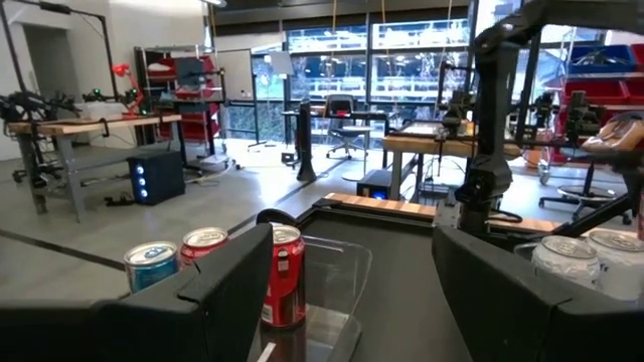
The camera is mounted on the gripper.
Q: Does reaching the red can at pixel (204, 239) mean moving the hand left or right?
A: left
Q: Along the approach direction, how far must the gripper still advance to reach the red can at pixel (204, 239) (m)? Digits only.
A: 0.267
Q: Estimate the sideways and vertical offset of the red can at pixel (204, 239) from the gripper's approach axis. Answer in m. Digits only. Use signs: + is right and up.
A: [-0.164, -0.152]
